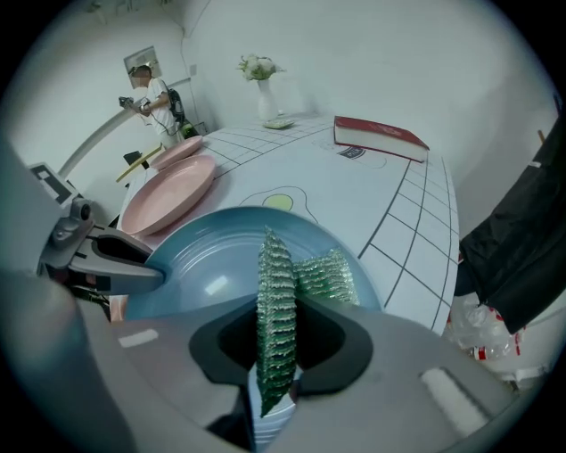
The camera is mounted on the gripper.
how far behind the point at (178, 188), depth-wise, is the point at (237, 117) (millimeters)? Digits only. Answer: 959
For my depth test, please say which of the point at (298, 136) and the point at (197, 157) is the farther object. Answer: point at (298, 136)
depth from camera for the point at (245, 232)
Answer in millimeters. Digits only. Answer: 156
